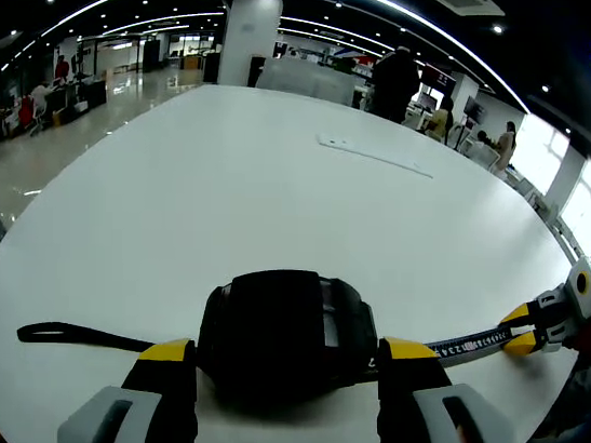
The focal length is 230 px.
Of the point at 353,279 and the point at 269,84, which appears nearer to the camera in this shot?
the point at 353,279

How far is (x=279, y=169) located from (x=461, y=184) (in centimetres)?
48.7

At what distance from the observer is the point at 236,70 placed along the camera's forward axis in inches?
134.06

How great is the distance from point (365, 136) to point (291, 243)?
43.5 cm

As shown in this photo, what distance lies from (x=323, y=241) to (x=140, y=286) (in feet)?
0.569

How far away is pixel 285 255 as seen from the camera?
20.3 centimetres

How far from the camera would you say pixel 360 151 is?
432 mm

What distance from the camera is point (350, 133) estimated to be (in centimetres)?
51.8

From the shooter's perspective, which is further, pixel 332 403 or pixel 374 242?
pixel 374 242

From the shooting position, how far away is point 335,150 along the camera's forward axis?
40.9 centimetres

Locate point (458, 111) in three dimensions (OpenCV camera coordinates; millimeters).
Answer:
(4199, -2901, 4311)

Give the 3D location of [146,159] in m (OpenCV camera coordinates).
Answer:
(-0.224, -0.095, 0.283)

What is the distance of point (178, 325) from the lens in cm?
13.5

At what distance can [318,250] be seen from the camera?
21.6 cm

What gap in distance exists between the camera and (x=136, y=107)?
2335mm

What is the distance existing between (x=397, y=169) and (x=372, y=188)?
0.134 m

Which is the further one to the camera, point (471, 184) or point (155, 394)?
point (471, 184)

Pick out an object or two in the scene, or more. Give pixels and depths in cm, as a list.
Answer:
- white power strip [375,155]: 44.2 cm
- black tape measure case [285,329]: 7.3 cm
